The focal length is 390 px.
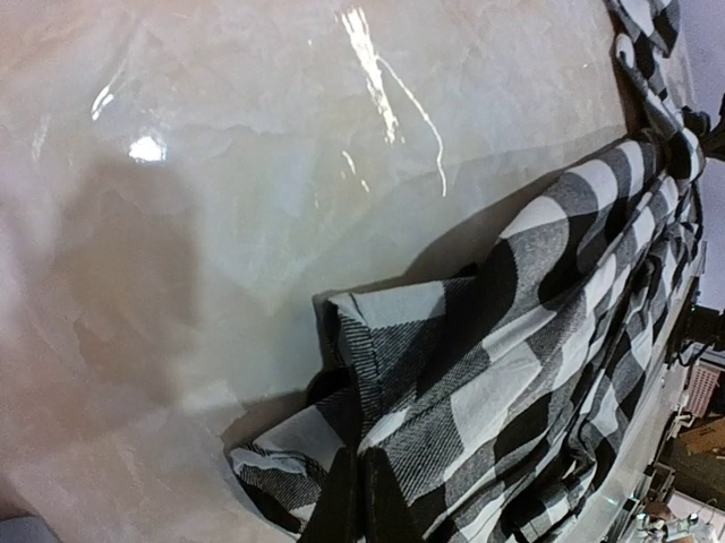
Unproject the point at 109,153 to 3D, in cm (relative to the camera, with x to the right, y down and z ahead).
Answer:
(-6.7, -3.0, 8.6)

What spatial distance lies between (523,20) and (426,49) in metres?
0.081

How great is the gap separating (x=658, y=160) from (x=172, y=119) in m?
0.370

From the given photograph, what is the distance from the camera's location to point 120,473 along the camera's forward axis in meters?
0.098

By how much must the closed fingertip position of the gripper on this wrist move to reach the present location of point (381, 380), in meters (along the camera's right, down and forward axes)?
(0.007, -0.015, 0.030)

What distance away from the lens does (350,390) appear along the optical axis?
5.05 inches

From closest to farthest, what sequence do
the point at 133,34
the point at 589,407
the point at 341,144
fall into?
1. the point at 133,34
2. the point at 341,144
3. the point at 589,407

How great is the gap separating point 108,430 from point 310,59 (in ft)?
0.440

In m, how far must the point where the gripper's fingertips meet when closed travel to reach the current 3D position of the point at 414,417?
0.037

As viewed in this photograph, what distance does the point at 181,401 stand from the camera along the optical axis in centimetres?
10.7

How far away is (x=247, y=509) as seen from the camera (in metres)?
0.125

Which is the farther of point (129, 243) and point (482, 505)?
point (482, 505)

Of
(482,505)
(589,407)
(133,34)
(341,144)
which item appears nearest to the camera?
(133,34)

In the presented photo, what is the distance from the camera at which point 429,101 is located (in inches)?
5.45

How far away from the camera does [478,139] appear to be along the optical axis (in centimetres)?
15.5

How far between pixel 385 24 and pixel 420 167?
0.057 metres

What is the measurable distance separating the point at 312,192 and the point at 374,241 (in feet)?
0.096

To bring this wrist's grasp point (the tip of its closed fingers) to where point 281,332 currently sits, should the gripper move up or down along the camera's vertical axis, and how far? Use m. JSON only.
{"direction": "up", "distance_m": 0.031}

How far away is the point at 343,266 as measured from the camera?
5.13 inches

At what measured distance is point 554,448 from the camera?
9.28 inches

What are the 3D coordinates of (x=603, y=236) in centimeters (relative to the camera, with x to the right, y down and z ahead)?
(14.8, -1.7, 20.3)

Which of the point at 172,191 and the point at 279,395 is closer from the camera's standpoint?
the point at 172,191

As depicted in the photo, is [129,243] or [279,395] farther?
[279,395]

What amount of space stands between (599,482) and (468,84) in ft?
1.107

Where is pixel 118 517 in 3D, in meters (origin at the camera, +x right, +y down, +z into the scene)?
(-0.085, 0.089, 0.098)

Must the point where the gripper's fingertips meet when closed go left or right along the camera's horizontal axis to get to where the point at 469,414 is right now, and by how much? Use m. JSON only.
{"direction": "right", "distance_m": 0.041}

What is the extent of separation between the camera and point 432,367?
0.133 m
